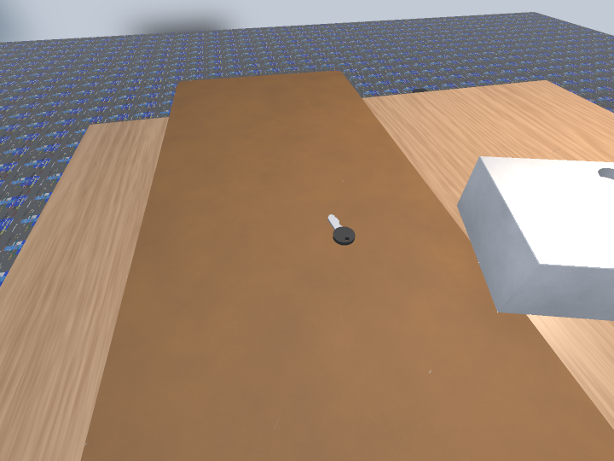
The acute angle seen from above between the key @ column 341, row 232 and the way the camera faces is 13°.
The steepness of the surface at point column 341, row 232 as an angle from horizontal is 0°.
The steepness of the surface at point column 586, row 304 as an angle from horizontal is 90°.
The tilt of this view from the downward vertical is 44°.
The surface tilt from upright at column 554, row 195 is 90°.
